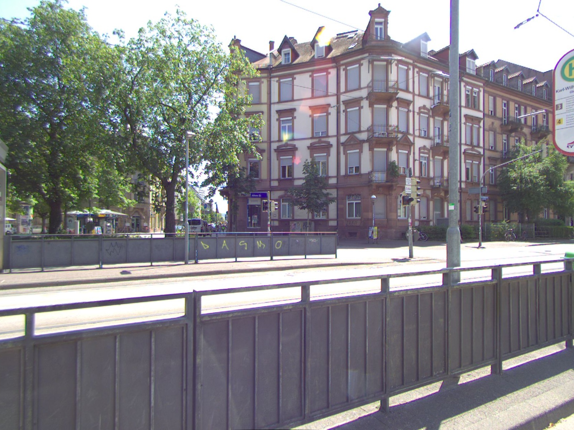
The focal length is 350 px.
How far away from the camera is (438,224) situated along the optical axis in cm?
3035

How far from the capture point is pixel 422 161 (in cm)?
3364

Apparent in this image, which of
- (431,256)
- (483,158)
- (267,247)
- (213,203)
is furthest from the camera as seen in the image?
(483,158)

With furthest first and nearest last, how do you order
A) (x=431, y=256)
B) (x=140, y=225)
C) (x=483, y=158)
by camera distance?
1. (x=140, y=225)
2. (x=483, y=158)
3. (x=431, y=256)

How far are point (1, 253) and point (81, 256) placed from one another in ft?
6.00

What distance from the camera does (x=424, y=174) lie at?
107 ft

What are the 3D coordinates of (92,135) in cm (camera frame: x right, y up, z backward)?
(-1053, 415, -1884)

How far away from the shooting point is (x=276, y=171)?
34179 millimetres

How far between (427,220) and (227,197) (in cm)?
1945

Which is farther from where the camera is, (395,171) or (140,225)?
(140,225)

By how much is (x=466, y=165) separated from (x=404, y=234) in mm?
25310

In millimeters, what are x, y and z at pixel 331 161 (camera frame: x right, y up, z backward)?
(4042, 4665, -32299)

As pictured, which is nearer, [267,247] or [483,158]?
[267,247]

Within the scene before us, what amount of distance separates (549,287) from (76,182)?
20036 millimetres

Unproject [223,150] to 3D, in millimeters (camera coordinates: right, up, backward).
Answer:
(-3166, 3094, -17624)

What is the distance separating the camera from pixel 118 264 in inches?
412

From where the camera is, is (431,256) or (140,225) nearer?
(431,256)

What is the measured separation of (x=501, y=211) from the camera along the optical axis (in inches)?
1583

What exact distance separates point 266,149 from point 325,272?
25.4 meters

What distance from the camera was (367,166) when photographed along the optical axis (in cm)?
3038

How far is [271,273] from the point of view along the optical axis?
10013 millimetres

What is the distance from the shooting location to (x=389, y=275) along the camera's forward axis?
32.3 ft

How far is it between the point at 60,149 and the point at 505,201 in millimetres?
38906
